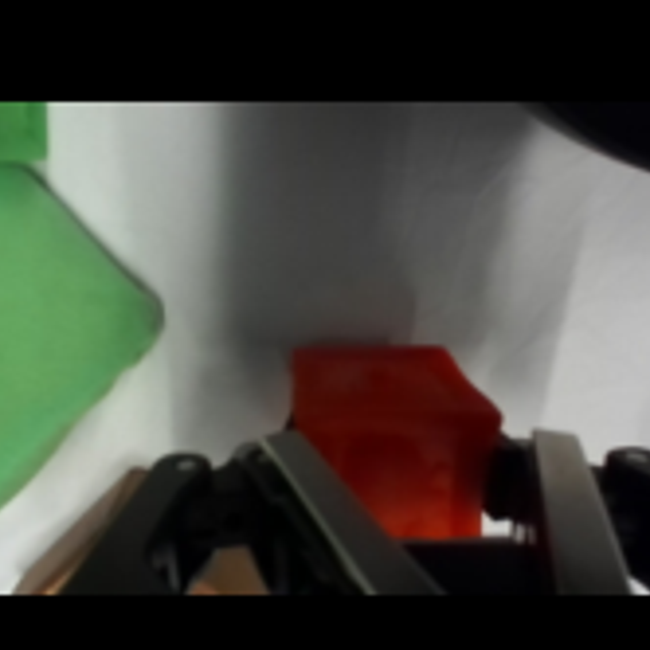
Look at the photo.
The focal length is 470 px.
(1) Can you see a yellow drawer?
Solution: No.
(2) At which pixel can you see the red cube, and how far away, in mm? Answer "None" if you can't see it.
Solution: (393, 436), 124 mm
